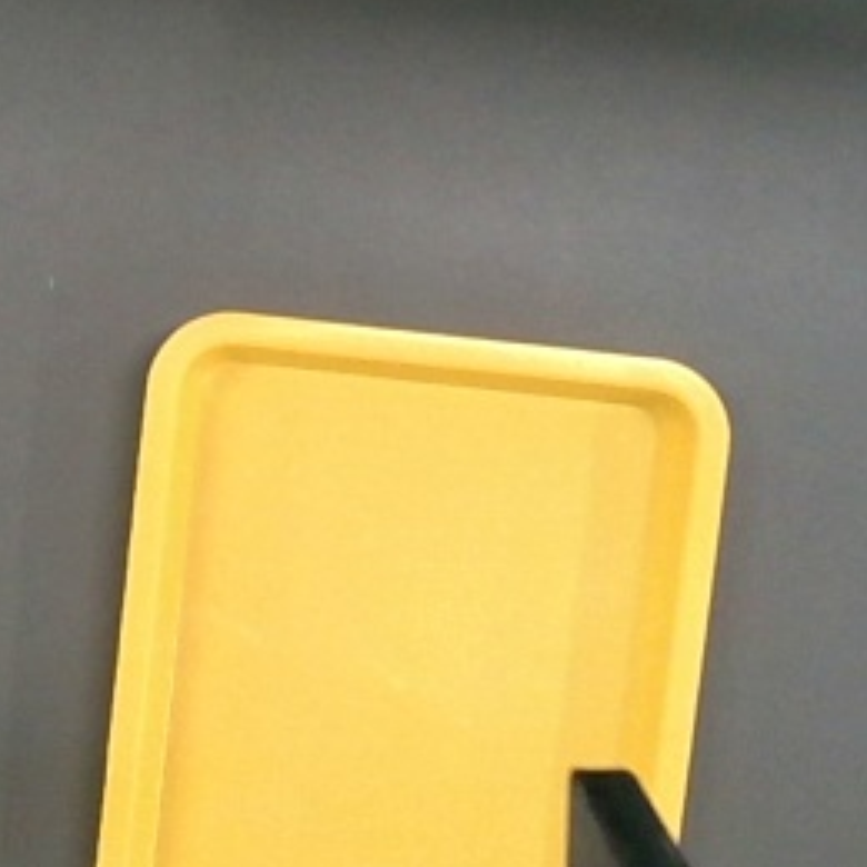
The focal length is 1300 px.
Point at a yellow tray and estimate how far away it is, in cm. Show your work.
Pixel: (421, 555)
Opposite edges: (117, 664), (690, 727)
Apparent span = sqrt((690 - 117)**2 + (727 - 664)**2) = 576 px
True span ~ 26.7 cm
Distance = focal length * true span / apparent span = 1300 * 26.7 / 576 = 60.3 cm
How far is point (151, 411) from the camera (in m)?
0.58
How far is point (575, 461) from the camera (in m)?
0.61
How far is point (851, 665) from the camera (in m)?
0.62
